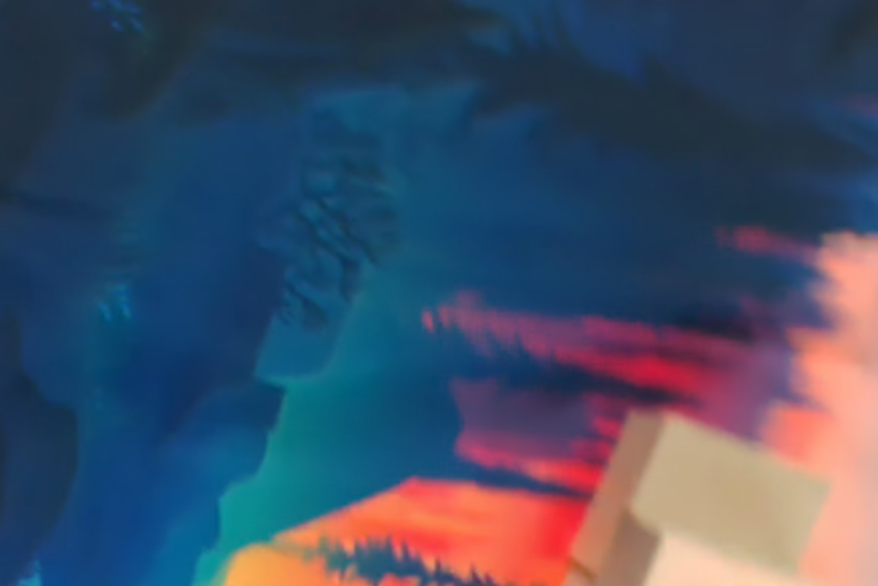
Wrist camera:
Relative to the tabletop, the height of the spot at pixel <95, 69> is 0.0 centimeters.
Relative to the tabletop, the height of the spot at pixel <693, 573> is 11.8 centimeters.
